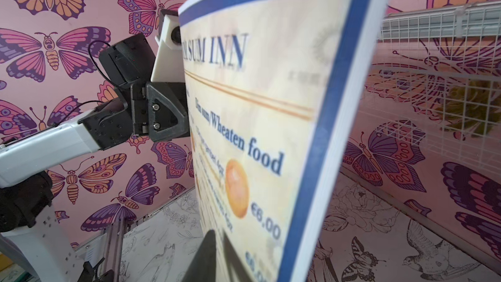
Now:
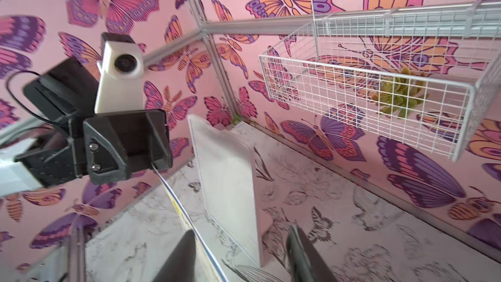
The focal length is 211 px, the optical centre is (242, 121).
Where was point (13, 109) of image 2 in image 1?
[79, 105]
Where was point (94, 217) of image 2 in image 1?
[134, 210]
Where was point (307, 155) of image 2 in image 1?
[350, 176]
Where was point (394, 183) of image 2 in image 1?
[465, 225]
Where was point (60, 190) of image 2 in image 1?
[108, 180]
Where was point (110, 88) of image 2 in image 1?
moved
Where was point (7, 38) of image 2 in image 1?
[82, 45]
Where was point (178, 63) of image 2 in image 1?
hidden
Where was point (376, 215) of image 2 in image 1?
[438, 262]
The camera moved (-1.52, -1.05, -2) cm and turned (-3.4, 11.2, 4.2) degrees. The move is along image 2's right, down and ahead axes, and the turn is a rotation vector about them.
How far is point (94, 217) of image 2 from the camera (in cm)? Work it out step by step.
Same point in image 1: (134, 210)
Lens distortion: small, but non-square pixels can throw off triangulation
Depth by eye ≈ 79.4 cm
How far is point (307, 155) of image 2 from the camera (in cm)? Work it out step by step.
Same point in image 1: (350, 176)
Lens distortion: small
With the camera's turn undone = (350, 176) rotated by (3.4, -11.2, -4.2) degrees = (304, 153)
Parallax in x = 304 − 307 = -3 px, too small to triangulate
Depth by eye ≈ 71.3 cm
